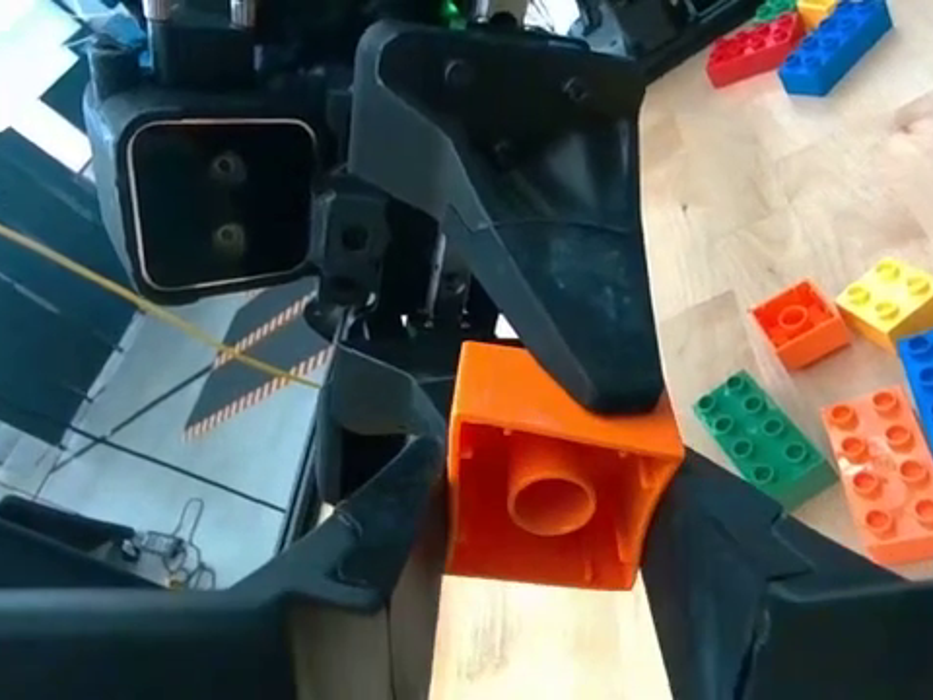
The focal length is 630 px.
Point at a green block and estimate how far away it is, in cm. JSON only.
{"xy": [776, 457], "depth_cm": 27.0}
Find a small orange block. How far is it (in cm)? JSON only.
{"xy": [560, 473], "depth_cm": 8.8}
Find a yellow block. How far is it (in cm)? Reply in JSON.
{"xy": [897, 302], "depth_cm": 27.4}
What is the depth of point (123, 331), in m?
5.172
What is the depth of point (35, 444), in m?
4.722
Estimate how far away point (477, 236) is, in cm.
10.7
